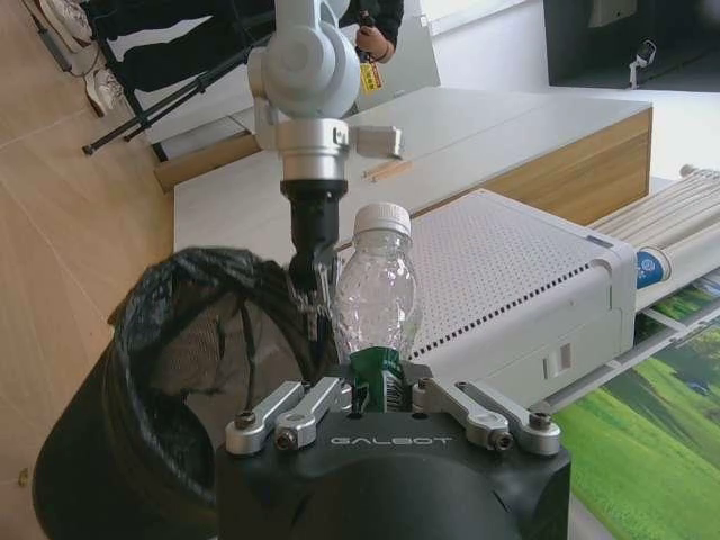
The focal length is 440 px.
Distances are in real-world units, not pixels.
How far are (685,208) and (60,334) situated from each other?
1.876 meters

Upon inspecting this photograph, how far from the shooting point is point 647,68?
3218 mm

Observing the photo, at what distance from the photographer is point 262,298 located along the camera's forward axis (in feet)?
1.393

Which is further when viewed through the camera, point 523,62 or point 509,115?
point 523,62

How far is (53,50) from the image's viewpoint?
4.944 ft

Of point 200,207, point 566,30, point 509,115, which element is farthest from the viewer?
point 566,30

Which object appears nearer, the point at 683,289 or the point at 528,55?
the point at 683,289

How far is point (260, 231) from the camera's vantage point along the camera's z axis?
1535 mm

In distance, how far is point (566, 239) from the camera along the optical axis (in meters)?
0.985

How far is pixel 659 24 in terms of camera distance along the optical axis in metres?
3.153

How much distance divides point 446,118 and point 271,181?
2.817 feet

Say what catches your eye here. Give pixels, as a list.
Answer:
- bottle (378, 293)

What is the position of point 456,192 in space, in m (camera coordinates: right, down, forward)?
(0.310, -0.250, 1.356)

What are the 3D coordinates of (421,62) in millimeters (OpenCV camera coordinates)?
(483, -1557, 3221)

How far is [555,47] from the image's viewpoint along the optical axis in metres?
3.687

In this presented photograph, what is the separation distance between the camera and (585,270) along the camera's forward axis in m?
0.888

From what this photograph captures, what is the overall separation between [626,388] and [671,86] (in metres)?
2.874

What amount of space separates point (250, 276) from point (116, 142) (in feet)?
5.896
